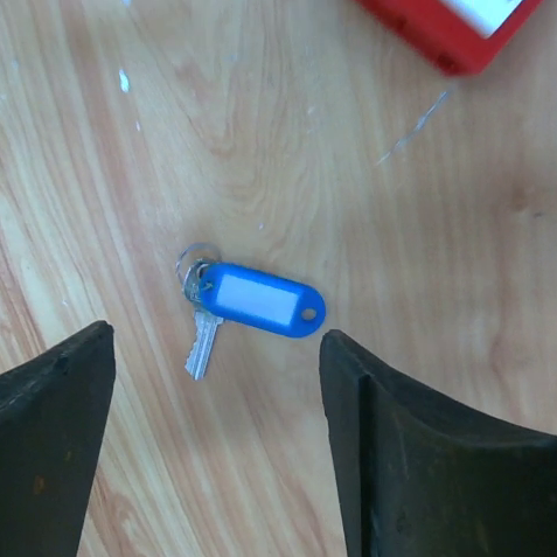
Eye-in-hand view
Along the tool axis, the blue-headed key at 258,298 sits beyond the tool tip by 0.03 meters.
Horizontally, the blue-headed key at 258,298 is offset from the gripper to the right.
